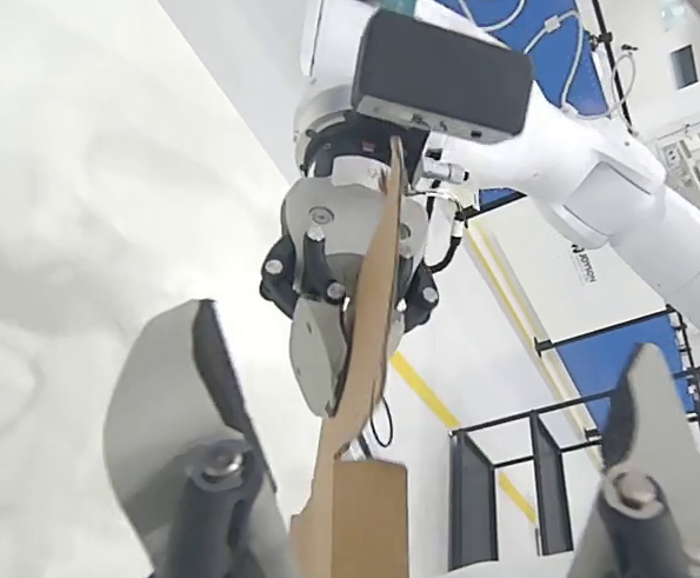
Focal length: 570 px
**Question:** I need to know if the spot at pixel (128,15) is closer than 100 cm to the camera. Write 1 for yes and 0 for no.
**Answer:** 1

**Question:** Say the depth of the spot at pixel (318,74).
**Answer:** 33.8 cm

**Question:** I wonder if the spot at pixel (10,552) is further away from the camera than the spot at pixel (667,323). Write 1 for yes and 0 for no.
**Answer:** 0

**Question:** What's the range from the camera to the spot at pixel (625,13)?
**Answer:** 553.9 cm

